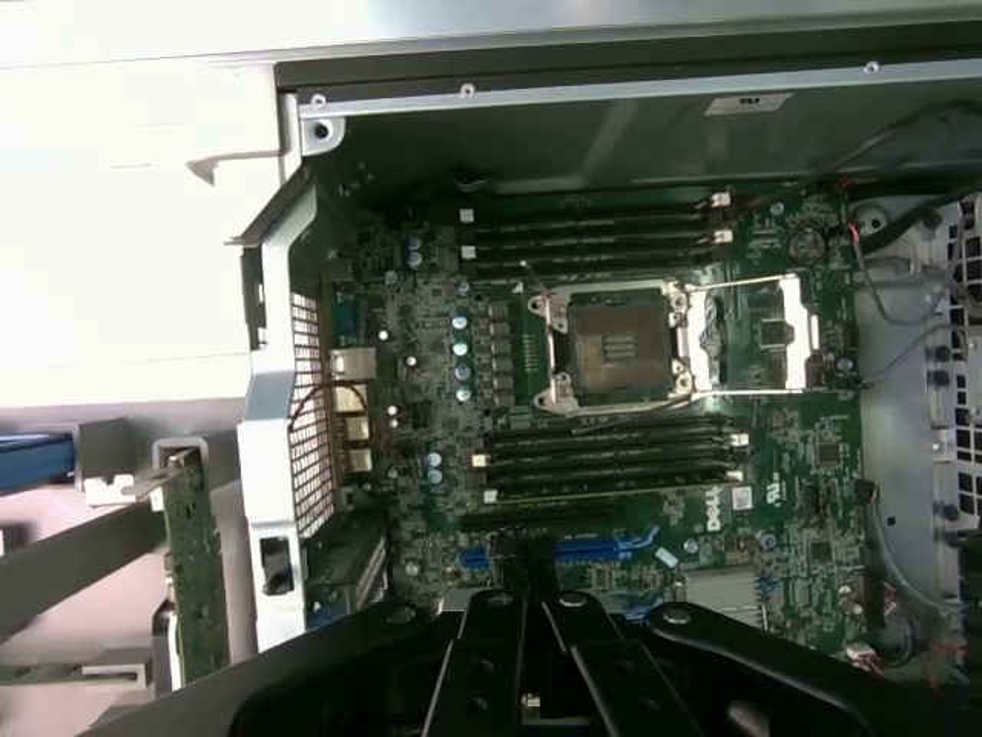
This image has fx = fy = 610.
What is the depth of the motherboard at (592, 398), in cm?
35.8
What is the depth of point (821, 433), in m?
0.358
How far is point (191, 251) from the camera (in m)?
0.366
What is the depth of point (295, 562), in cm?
20.4
